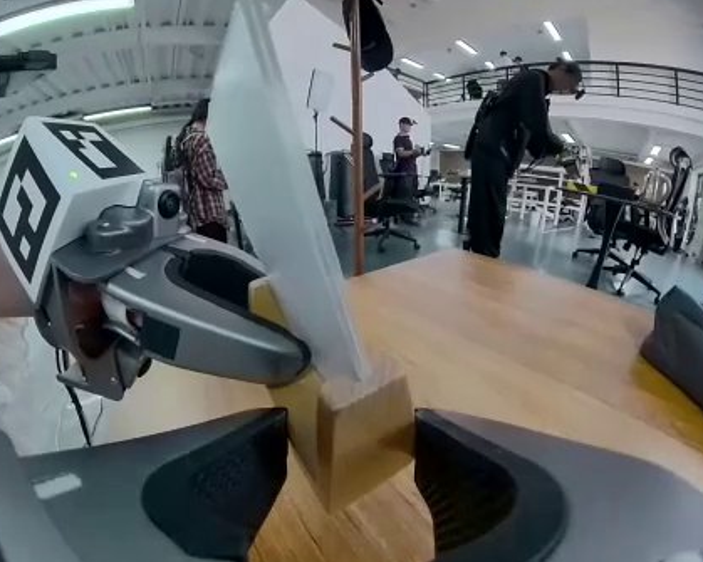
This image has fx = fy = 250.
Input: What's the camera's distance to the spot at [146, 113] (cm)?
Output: 338 cm
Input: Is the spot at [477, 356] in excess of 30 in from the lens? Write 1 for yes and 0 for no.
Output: 0
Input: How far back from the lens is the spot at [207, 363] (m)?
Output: 0.09 m
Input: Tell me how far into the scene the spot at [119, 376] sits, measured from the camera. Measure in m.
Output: 0.11 m
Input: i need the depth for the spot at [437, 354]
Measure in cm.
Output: 38 cm
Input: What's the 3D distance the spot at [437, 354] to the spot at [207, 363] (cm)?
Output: 35 cm
